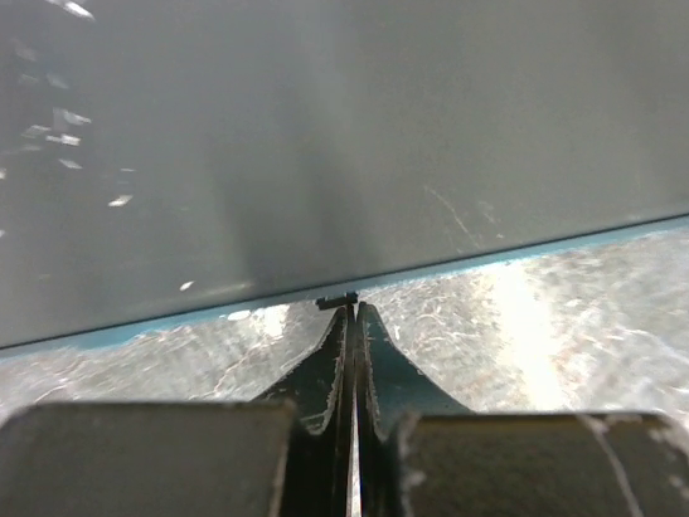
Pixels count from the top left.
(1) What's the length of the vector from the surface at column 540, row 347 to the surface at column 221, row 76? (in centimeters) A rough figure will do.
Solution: 13
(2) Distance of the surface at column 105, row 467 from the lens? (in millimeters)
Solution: 32
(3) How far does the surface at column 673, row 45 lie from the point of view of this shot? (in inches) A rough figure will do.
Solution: 4
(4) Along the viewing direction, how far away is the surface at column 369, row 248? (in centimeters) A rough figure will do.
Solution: 12
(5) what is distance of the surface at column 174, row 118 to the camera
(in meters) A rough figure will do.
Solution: 0.11
